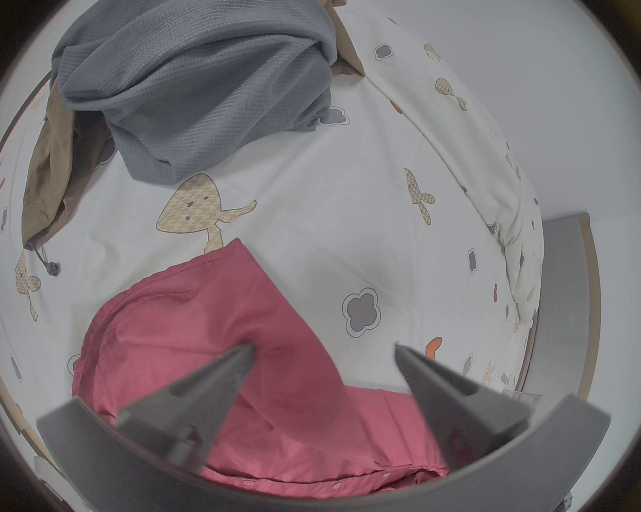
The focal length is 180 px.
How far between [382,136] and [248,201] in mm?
202

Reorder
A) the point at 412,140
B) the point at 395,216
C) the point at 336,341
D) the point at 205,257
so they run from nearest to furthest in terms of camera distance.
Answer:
the point at 205,257 → the point at 336,341 → the point at 395,216 → the point at 412,140

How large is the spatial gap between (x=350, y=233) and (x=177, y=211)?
0.153 meters

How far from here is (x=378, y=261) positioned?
0.182 meters

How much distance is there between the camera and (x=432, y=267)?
218mm

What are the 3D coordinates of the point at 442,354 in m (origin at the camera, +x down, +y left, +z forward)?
(0.144, -0.178, 0.210)

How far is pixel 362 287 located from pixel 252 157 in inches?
6.28

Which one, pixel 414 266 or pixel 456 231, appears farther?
pixel 456 231

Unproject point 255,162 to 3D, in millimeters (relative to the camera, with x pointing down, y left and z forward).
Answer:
(-83, 58, 143)

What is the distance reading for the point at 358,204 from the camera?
0.180 meters

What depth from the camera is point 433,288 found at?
0.701ft

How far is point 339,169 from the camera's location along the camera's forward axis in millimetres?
174

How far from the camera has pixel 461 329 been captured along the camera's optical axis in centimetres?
23.4

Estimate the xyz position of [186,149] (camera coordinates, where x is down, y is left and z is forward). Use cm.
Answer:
(-7.6, 9.6, 9.8)

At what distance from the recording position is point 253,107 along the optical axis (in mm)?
96

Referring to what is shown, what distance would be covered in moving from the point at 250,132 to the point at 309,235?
102mm

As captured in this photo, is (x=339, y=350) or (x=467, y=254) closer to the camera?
(x=339, y=350)

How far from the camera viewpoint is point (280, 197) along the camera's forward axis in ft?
0.489

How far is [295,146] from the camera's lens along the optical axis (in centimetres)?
15.8

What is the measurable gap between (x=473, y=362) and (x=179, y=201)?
495mm

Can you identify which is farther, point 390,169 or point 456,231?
point 456,231

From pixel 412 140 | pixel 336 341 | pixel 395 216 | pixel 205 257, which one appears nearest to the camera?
pixel 205 257

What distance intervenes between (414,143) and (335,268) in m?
0.258
